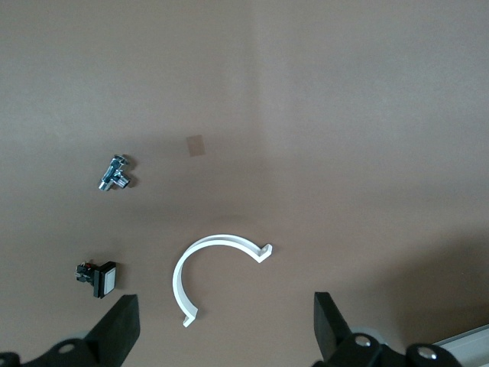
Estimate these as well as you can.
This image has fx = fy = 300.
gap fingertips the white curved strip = 11.6 in
